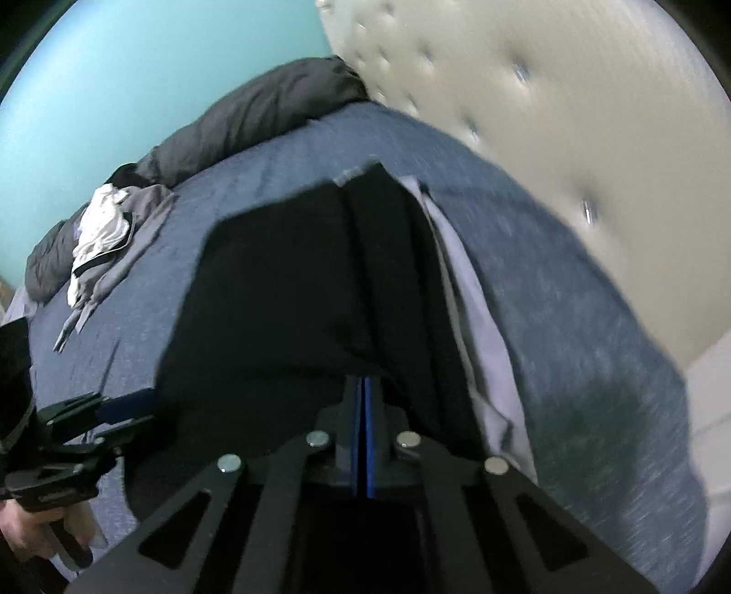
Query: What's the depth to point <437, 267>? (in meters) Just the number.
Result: 0.14
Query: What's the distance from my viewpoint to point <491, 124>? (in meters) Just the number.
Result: 0.23
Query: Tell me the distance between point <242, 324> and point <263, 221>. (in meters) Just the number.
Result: 0.10
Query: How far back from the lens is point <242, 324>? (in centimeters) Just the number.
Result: 16
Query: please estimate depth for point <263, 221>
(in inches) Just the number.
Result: 8
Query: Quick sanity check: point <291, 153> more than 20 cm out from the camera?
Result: yes
